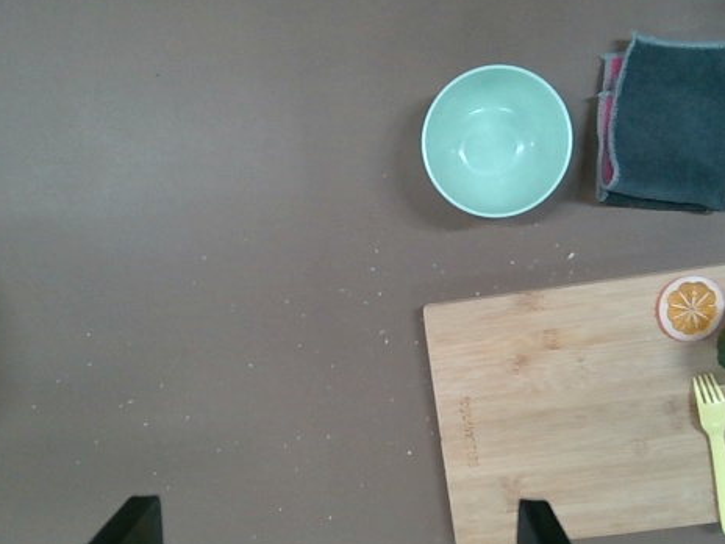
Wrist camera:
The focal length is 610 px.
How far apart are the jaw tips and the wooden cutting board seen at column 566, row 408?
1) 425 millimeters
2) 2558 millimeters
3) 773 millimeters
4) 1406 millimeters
1) 425 millimeters
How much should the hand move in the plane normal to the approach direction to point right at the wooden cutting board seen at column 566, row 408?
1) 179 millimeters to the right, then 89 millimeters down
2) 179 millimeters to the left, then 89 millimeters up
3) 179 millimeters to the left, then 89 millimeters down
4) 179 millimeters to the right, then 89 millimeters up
1) 179 millimeters to the right, then 89 millimeters down
